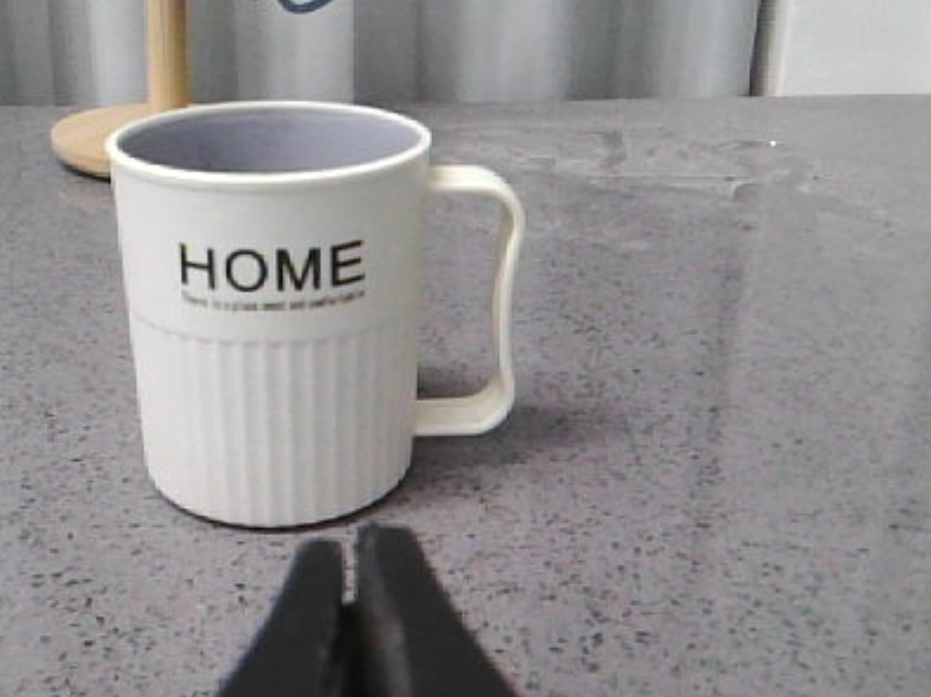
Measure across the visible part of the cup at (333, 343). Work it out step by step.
True span ≈ 11.6 cm
Opposite edges: (306, 103), (353, 510)
Span in pixels = √((353 - 306)² + (510 - 103)²) = 410 px
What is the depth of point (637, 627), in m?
0.266
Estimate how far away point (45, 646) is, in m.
0.260
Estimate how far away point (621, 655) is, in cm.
25.8
